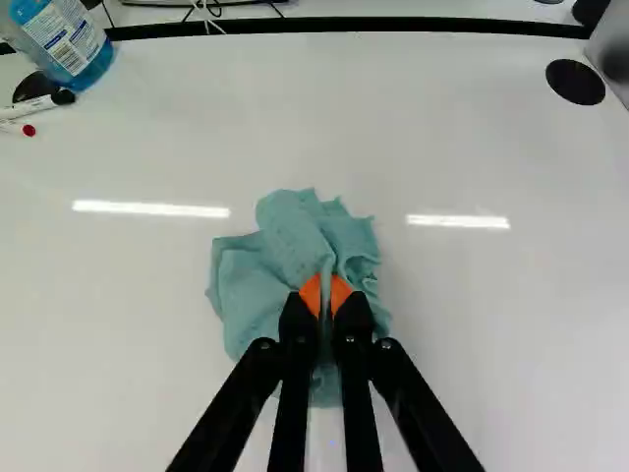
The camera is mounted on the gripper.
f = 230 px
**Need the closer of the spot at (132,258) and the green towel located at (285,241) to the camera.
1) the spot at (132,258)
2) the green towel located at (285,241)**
2

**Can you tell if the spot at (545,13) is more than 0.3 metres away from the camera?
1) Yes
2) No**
1

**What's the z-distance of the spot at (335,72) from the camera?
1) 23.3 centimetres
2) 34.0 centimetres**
2

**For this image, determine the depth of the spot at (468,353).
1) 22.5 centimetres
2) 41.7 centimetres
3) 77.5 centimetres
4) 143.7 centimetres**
1

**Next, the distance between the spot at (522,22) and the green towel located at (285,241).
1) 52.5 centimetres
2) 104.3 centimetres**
1

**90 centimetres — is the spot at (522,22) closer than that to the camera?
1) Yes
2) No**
1

